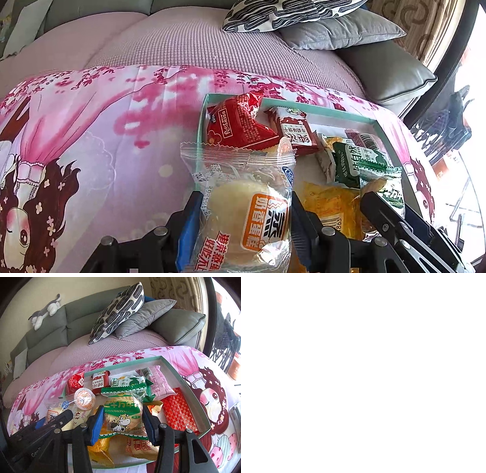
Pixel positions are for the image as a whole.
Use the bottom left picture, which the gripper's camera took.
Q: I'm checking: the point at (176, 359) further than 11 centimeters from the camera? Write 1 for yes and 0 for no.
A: 1
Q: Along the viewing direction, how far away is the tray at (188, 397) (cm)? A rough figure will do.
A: 16 centimeters
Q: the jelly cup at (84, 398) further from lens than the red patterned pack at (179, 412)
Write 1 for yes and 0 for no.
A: 1
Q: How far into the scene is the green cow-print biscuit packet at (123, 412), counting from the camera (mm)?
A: 108 millimeters
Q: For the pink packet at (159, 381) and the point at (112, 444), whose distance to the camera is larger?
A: The pink packet at (159, 381)
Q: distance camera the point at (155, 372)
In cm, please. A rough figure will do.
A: 19 centimeters
